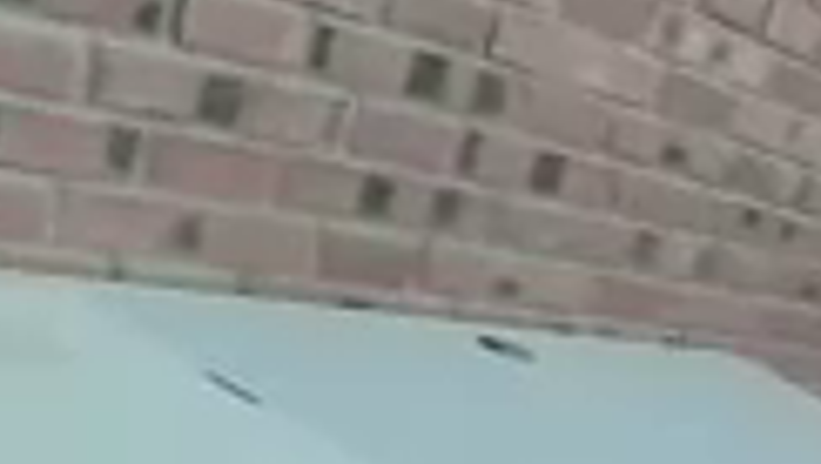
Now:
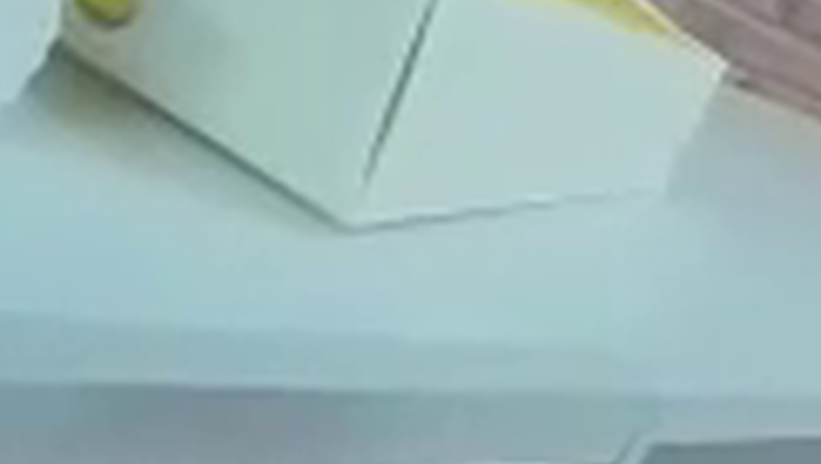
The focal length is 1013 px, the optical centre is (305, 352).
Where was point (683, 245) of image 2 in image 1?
out of view
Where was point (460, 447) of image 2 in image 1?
out of view
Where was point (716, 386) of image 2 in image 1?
out of view
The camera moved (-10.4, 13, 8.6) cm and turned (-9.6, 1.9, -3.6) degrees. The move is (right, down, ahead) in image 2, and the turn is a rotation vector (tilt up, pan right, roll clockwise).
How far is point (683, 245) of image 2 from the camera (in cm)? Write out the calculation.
Same point in image 1: out of view, so can't triangulate
Depth by eye ≈ 34.0 cm
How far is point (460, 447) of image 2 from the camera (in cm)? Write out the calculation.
Same point in image 1: out of view, so can't triangulate
Depth by eye ≈ 32.9 cm
